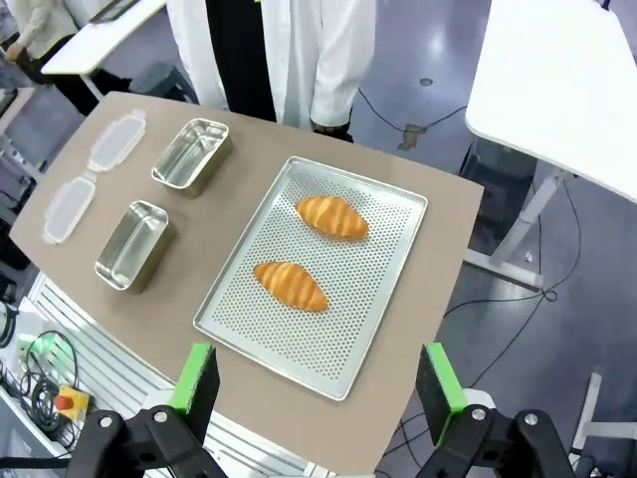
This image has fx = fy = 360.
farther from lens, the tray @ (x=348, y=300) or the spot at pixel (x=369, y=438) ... tray @ (x=348, y=300)
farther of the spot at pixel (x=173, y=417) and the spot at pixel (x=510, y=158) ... spot at pixel (x=510, y=158)
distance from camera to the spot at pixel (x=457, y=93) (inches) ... 76.5
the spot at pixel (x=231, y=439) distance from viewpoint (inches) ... 26.1
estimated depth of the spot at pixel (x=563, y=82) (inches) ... 30.6
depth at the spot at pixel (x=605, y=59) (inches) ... 31.7
